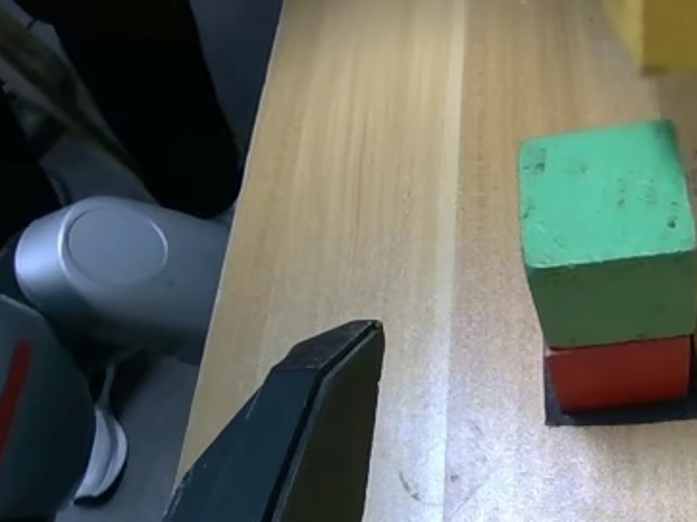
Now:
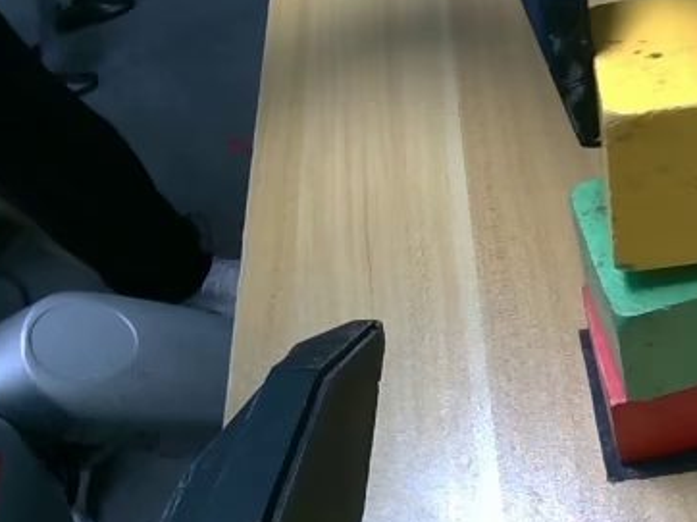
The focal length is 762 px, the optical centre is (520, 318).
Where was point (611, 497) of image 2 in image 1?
[545, 440]
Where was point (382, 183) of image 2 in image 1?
[381, 122]
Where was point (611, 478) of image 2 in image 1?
[548, 423]
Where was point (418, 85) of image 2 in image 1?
[429, 26]
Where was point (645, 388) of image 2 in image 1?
[573, 342]
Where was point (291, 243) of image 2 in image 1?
[290, 173]
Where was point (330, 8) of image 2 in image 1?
out of view
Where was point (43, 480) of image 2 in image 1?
[68, 372]
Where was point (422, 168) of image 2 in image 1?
[421, 110]
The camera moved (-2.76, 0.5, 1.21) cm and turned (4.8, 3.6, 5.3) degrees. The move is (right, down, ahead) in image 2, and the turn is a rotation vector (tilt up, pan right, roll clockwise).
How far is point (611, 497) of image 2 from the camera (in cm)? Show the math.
In image 1: (545, 440)
Lens distortion: small
Without the rotation = (545, 440) rotated by (-4.8, -3.6, -5.3) degrees = (512, 506)
Disparity in x = 512 - 611 = -99 px
Pixels from centre = 512 - 520 = -8 px
Depth = (focal length × move right - pixels from centre × move ahead) / disparity = (762 × (-2.76) - (-8) × 1.21) / (-99) = (-2103.12 - (-9.68)) / (-99) = -2093.44 / (-99) = 21.1 cm
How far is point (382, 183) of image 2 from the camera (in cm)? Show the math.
In image 1: (381, 122)
Lens distortion: small
Without the rotation = (381, 122) rotated by (-4.8, -3.6, -5.3) degrees = (319, 202)
Disparity in x = 319 - 382 = -63 px
Pixels from centre = 319 - 520 = -201 px
Depth = (focal length × move right - pixels from centre × move ahead) / disparity = (762 × (-2.76) - (-201) × 1.21) / (-63) = (-2103.12 - (-243.21)) / (-63) = -1859.91 / (-63) = 29.5 cm
